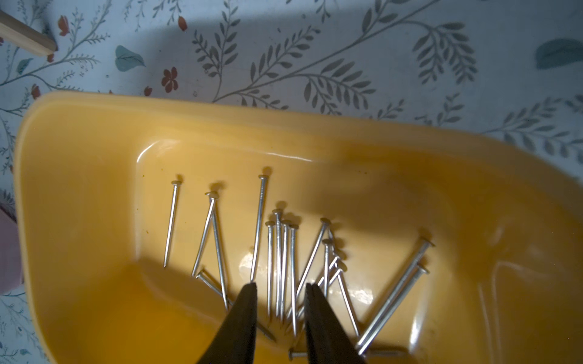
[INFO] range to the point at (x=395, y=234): 114 mm.
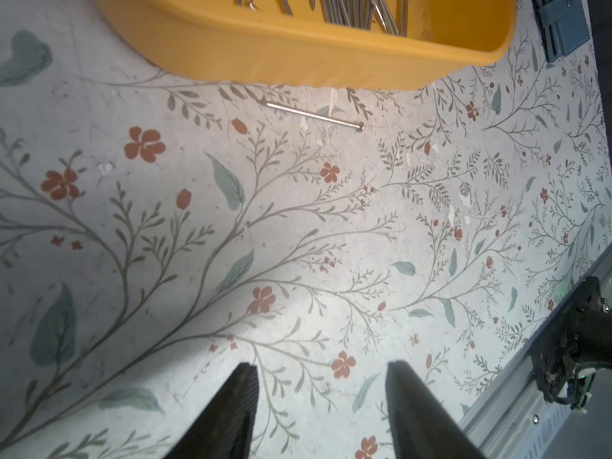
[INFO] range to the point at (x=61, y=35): 116 mm.
